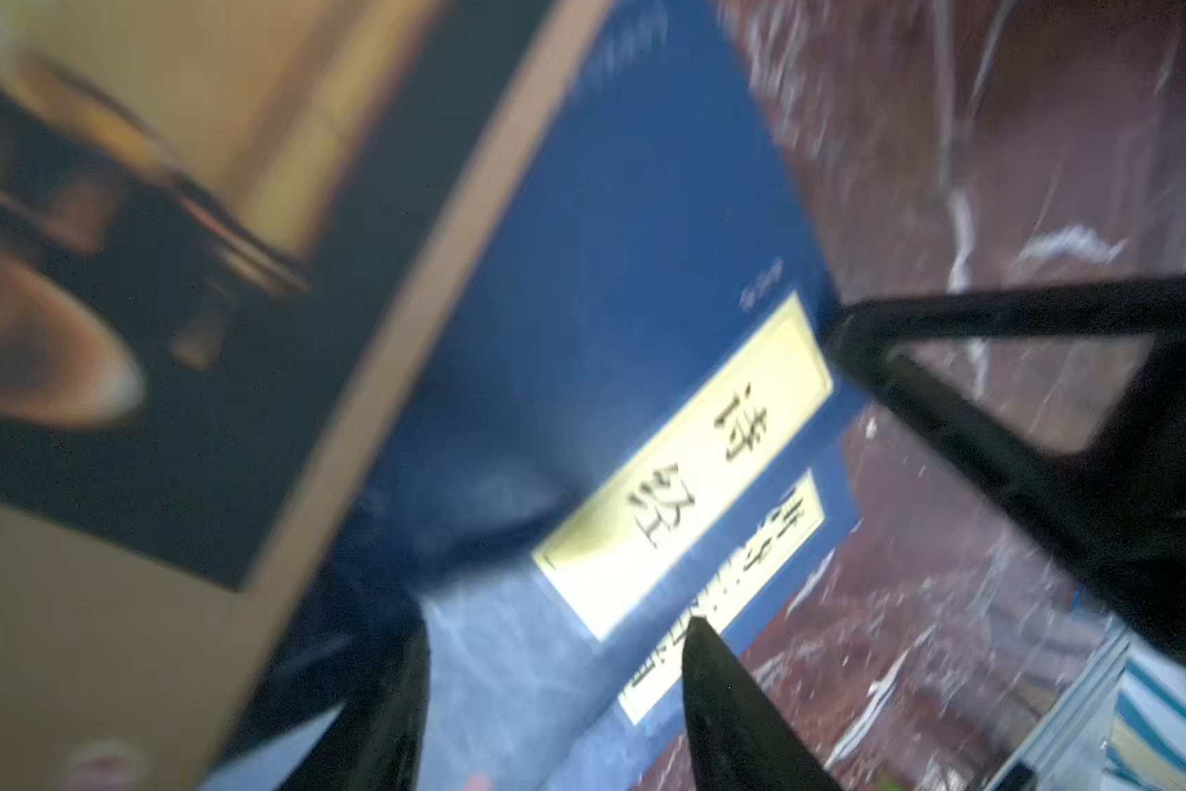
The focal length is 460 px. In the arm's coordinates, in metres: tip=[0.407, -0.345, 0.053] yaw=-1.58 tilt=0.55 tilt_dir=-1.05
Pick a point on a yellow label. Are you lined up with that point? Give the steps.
Yellow label: pixel (605, 559)
Where the gripper would land: (532, 604)
Offset right in the picture: about 0.018 m
Offset up in the picture: about 0.006 m
Picture right, in the arm's axes = (cos(yaw), sin(yaw)) = (cos(-1.58), sin(-1.58)) = (-0.009, -1.000)
Picture up, in the arm's axes = (-sin(yaw), cos(yaw)) = (1.000, -0.009)
Move = offset right * picture right + offset up * picture up = 0.018 * (-0.009, -1.000) + 0.006 * (1.000, -0.009) = (0.006, -0.018) m
Goal = tip + move = (0.407, -0.345) + (0.006, -0.018) = (0.413, -0.363) m
Length of the move = sqrt(0.006^2 + (-0.018)^2) = 0.019 m
Lined up (within 0.02 m)? 0.019 < 0.02, so yes
